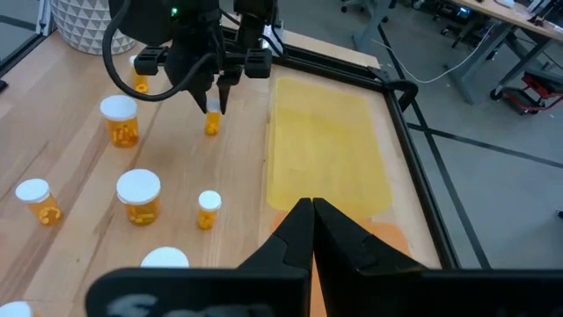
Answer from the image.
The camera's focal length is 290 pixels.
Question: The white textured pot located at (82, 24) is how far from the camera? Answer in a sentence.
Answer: The picture puts the white textured pot located at (82, 24) at a depth of 47.3 centimetres.

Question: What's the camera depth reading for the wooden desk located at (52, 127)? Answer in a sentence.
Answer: The distance from the camera to the wooden desk located at (52, 127) comes out to 40.6 centimetres.

